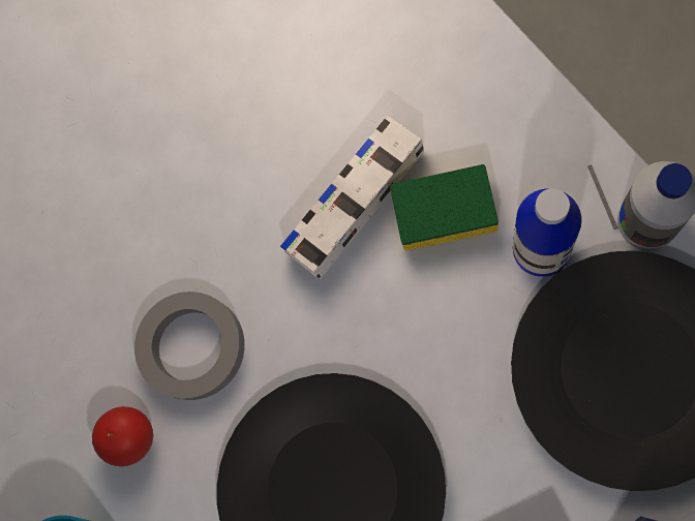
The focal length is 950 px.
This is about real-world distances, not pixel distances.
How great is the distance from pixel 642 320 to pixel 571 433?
13.9cm

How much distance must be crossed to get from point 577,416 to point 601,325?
9.8 centimetres

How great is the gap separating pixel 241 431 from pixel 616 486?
1.260ft

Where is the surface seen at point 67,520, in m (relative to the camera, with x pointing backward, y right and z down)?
(-0.932, -0.270, 0.251)

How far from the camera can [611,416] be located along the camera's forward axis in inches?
37.68

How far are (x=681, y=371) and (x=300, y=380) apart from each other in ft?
1.284

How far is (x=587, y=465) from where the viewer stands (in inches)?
36.97

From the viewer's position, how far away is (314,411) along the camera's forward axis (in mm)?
996

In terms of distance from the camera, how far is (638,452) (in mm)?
941

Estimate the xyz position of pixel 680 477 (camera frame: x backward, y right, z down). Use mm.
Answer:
(-922, 327, 213)

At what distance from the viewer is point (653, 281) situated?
3.192ft

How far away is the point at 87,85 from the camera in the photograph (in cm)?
112.6

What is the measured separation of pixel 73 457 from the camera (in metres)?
1.031

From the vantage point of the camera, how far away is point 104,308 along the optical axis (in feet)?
3.486

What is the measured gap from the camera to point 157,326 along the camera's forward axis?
1024 mm

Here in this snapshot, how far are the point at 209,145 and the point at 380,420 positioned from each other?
0.367 meters

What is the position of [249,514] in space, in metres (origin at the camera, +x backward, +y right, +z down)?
(-0.980, -0.100, 0.260)

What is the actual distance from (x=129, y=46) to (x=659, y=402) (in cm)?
71.8
